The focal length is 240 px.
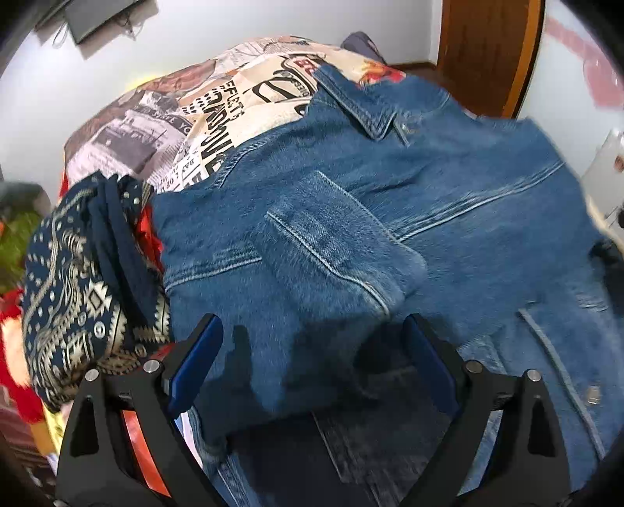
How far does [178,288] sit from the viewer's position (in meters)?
0.145

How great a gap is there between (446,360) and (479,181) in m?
0.176

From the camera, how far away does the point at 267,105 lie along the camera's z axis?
253mm

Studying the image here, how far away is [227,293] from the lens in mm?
138

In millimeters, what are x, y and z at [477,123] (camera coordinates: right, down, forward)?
(214, -168, 224)

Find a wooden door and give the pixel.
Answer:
(488, 51)

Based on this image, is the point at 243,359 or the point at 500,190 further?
the point at 500,190

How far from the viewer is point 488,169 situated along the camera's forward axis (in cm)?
18.0

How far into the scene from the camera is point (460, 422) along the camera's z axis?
43 millimetres

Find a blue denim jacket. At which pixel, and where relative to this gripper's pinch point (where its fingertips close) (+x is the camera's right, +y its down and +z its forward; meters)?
(449, 187), offset (0.112, -0.088, 0.039)

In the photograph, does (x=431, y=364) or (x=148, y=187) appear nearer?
(x=431, y=364)

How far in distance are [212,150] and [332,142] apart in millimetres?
136

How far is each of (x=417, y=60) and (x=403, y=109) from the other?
184.7cm

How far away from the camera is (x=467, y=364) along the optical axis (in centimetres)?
6.7

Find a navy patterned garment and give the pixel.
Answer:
(74, 289)

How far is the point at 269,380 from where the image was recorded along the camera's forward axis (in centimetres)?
11.1

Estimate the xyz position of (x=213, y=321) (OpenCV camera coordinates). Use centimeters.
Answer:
(-4.6, 3.2, 10.1)

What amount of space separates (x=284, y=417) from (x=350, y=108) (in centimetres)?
24.9

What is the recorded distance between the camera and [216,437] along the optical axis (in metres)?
0.094

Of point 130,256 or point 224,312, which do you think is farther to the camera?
point 130,256
